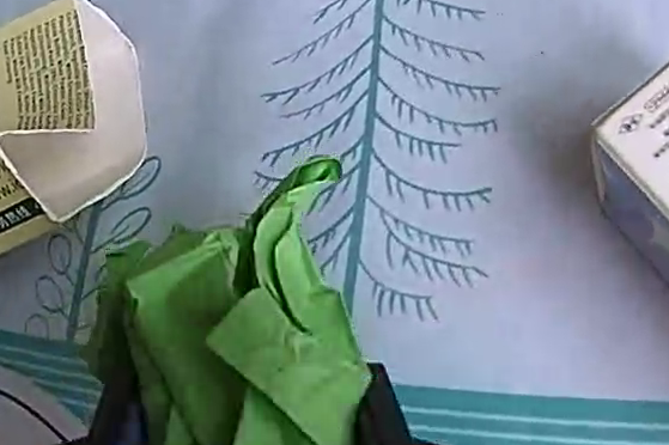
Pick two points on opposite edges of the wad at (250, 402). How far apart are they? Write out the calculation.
Physical span ≈ 3.3 cm
Opposite edges: (150, 418), (369, 385)
Span in pixels = √((369 − 150)² + (418 − 385)²) = 221 px
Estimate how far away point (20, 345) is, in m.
0.206
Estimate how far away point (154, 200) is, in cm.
20.2
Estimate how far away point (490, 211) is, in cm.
15.6
